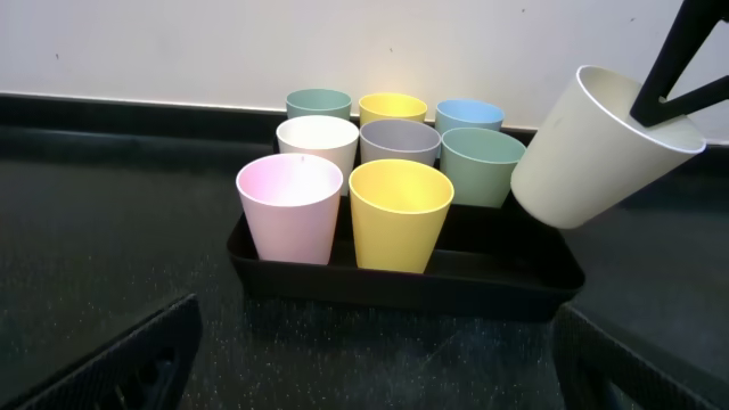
Would a ruler show the yellow cup seen at (401, 189) as wider than 1.2 inches? Write 1 for yes and 0 for no.
Answer:
1
